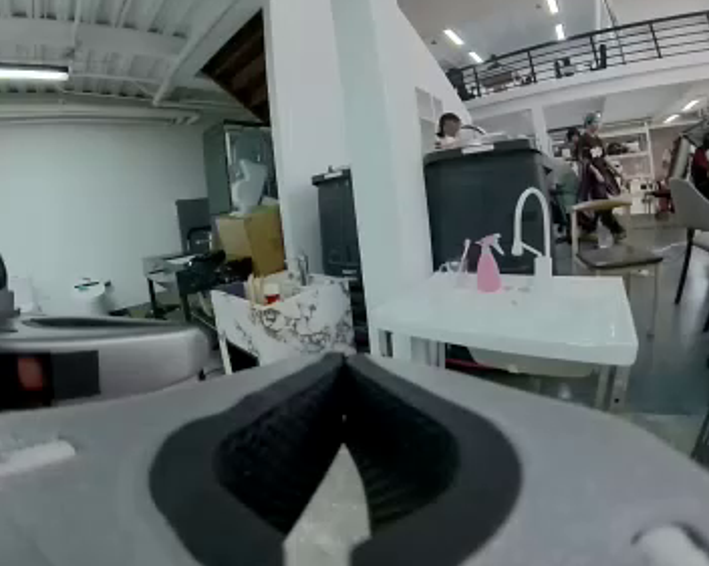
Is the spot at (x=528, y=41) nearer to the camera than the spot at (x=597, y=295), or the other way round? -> spot at (x=597, y=295)
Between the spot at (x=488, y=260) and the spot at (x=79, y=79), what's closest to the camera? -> spot at (x=488, y=260)
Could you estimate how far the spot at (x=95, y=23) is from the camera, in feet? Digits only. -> 4.6
